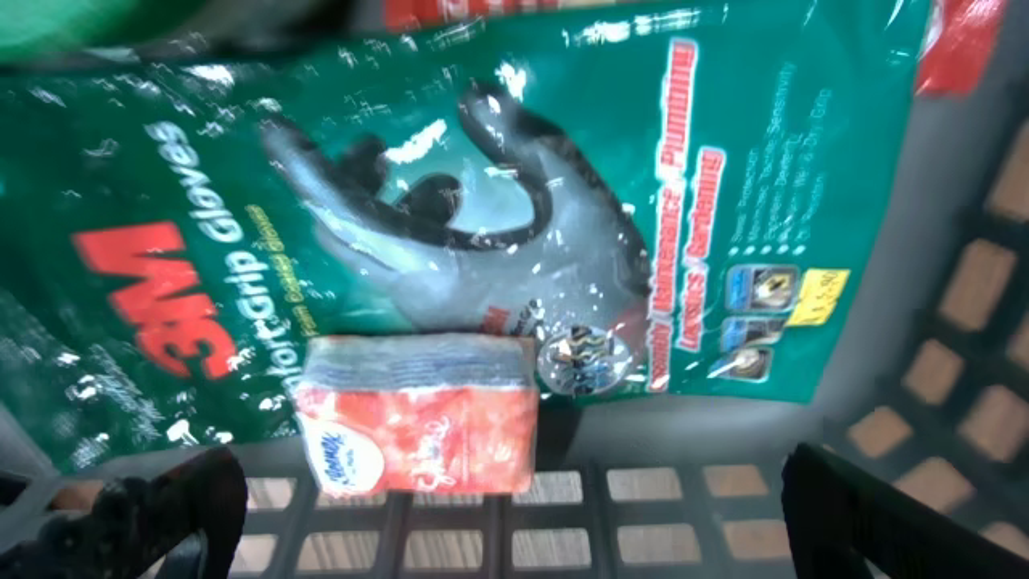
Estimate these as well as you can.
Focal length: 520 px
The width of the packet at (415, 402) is 2.0 in.
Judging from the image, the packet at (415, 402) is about 2.9 in long.
